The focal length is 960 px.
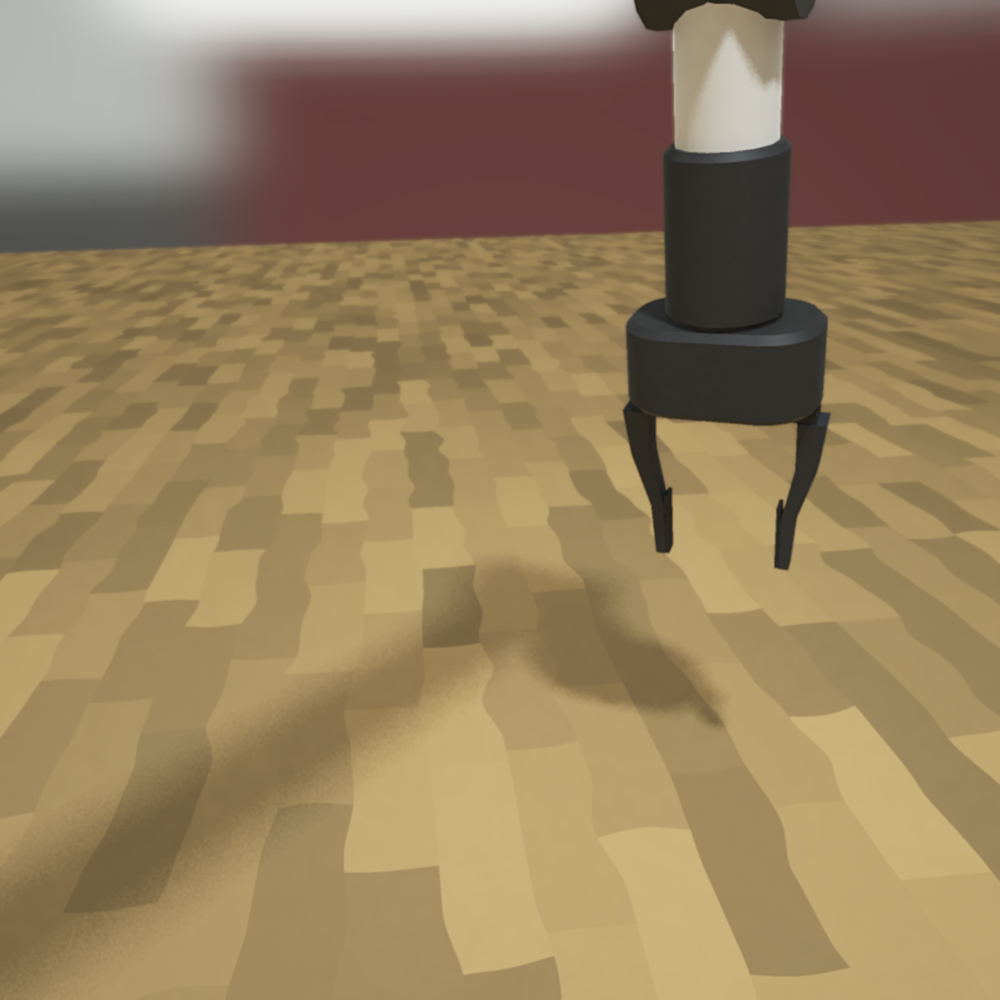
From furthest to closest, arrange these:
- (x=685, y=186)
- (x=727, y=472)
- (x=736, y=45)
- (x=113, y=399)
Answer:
(x=113, y=399)
(x=727, y=472)
(x=685, y=186)
(x=736, y=45)

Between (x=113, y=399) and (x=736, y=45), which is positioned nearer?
(x=736, y=45)

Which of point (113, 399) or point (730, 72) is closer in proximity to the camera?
point (730, 72)

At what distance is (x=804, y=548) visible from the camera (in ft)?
2.843

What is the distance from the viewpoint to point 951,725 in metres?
0.597

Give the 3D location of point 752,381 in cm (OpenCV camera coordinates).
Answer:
(10.7, -5.0, 40.9)

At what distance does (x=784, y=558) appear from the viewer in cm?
47.2

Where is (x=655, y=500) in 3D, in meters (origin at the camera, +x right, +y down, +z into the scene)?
(0.078, 0.000, 0.486)

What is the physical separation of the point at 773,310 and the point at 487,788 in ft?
1.009

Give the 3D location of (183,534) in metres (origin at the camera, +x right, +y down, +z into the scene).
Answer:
(-0.307, 0.033, 0.934)

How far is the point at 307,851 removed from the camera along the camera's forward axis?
50.1 centimetres

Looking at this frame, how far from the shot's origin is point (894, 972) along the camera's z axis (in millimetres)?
419

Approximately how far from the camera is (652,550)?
87.0cm

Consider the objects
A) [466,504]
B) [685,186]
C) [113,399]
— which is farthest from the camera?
[113,399]

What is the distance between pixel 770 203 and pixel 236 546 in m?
0.649

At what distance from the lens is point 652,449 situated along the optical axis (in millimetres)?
475

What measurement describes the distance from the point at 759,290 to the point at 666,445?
78.8cm

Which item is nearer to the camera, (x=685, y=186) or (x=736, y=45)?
(x=736, y=45)

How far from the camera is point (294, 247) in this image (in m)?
4.018

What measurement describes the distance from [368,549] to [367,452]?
31.5cm

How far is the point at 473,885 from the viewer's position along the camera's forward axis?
475 mm

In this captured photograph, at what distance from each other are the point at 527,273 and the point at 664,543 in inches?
100.20

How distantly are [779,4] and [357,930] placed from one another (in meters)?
0.426
